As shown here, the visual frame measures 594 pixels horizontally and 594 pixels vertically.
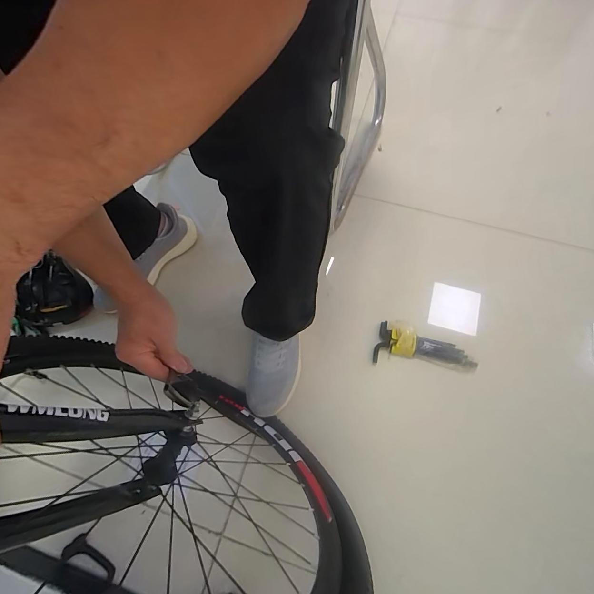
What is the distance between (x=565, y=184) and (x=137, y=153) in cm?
169.3

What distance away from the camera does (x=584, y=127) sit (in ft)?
3.963

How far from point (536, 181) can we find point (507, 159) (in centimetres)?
36.2

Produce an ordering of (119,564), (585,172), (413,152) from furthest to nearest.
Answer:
(413,152) → (585,172) → (119,564)

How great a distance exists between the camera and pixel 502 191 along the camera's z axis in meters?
1.698

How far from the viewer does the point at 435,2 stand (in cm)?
172.3

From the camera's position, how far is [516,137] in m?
1.658

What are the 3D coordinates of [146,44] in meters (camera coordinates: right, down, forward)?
(-0.069, -0.117, 0.137)

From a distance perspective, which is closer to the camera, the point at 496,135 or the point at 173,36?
the point at 173,36

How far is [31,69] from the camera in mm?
136

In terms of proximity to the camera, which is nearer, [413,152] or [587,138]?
[587,138]

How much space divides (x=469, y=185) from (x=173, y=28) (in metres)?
2.261

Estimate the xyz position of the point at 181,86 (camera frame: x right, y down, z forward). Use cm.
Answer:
(-5.9, -10.8, 15.3)

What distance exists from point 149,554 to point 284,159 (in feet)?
2.331

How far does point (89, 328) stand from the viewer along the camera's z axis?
673 mm

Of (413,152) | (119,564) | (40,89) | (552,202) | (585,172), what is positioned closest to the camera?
(40,89)

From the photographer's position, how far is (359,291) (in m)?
0.717

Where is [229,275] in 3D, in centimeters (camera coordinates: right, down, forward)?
(-16.7, -5.2, 73.1)

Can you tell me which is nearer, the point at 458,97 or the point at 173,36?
the point at 173,36

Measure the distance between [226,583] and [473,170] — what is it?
231.5 cm

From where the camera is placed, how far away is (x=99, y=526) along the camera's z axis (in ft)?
1.789

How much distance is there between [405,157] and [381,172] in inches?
8.14

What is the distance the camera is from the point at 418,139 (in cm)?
213.9
